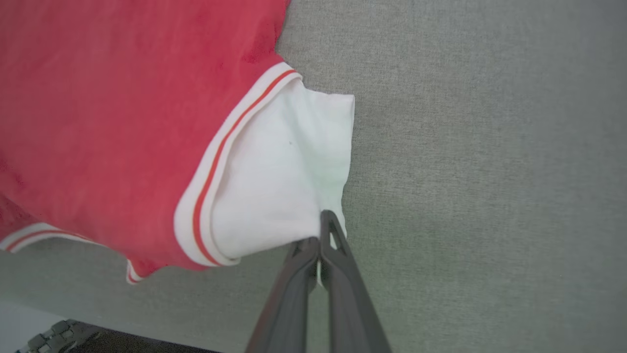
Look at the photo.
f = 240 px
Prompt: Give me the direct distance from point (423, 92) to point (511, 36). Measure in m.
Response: 0.093 m

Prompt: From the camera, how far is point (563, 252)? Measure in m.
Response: 0.167 m

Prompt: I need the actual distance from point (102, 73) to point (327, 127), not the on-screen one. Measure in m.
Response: 0.196 m

